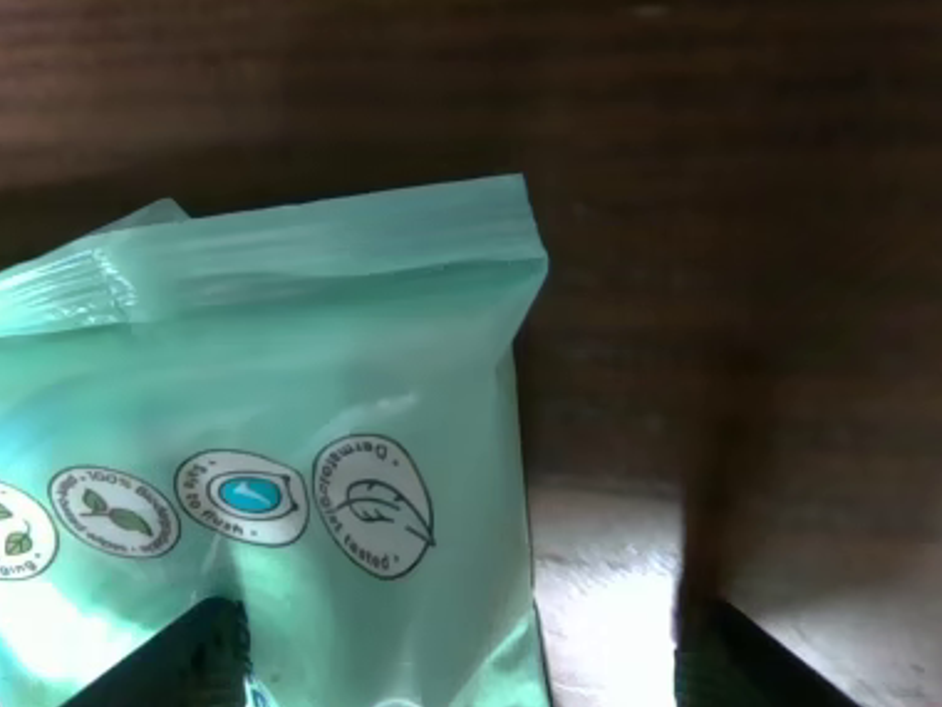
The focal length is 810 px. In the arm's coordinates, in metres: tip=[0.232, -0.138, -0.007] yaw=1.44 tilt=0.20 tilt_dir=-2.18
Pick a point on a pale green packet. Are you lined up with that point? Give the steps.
Pale green packet: at (182, 417)
Spot straight below the gripper: (446, 640)
Offset right in the image: about -0.028 m
Offset up in the image: about 0.029 m
Image right, in the arm's axes = (cos(yaw), sin(yaw)) = (cos(1.44), sin(1.44)) = (0.130, 0.991)
Image up, in the arm's axes = (-sin(yaw), cos(yaw)) = (-0.991, 0.130)
Move = offset right * image right + offset up * image up = -0.028 * (0.130, 0.991) + 0.029 * (-0.991, 0.130) = (-0.032, -0.024) m
Target = tip + move = (0.232, -0.138) + (-0.032, -0.024) = (0.200, -0.162) m
Length of the move = sqrt((-0.032)^2 + (-0.024)^2) = 0.040 m
Lined up (within 0.02 m)? 0.040 >= 0.02, so no
